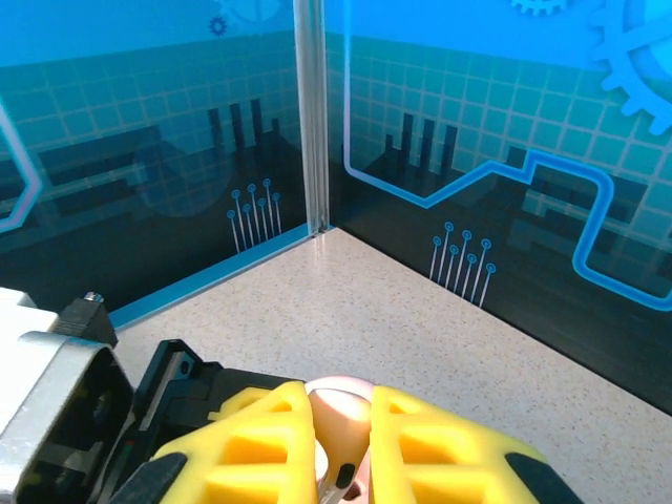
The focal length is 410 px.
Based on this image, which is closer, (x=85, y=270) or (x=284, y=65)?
(x=85, y=270)

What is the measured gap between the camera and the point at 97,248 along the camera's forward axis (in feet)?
2.24

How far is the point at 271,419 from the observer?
0.07 m

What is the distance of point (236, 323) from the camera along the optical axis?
0.70 m

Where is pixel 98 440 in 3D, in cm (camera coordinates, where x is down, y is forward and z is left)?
(5.5, 12.1, 7.1)

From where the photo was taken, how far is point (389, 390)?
87 millimetres

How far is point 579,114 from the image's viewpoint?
50.1 centimetres

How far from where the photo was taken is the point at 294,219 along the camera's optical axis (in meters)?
0.96

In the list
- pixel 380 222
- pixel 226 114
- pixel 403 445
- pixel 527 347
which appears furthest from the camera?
pixel 380 222

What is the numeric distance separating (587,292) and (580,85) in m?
0.28

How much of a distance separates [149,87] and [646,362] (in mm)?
824

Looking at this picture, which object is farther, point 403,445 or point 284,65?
point 284,65

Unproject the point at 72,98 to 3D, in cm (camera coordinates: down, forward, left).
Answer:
(-22.2, 57.2, 37.2)

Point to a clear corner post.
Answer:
[311,116]

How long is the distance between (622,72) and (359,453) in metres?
0.54

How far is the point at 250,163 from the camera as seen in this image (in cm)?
81.5

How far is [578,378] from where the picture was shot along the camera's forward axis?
0.60 metres

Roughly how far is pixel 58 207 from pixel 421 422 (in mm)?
707
